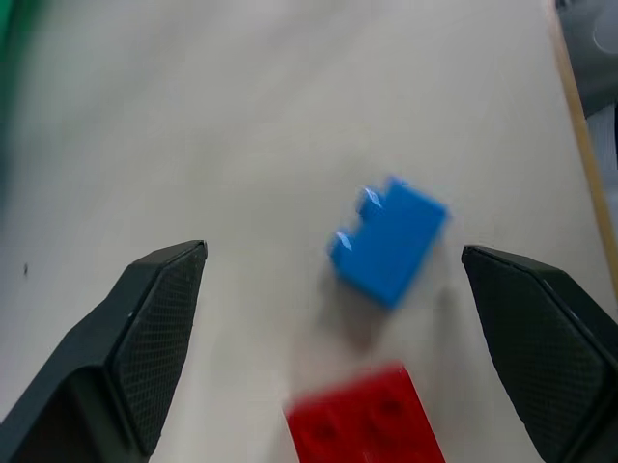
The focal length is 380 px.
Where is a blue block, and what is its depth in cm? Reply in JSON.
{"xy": [388, 242], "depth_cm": 10.9}
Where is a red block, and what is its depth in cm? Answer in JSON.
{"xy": [367, 424], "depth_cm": 8.9}
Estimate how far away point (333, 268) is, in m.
0.12
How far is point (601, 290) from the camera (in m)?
0.11
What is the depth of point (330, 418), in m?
0.09
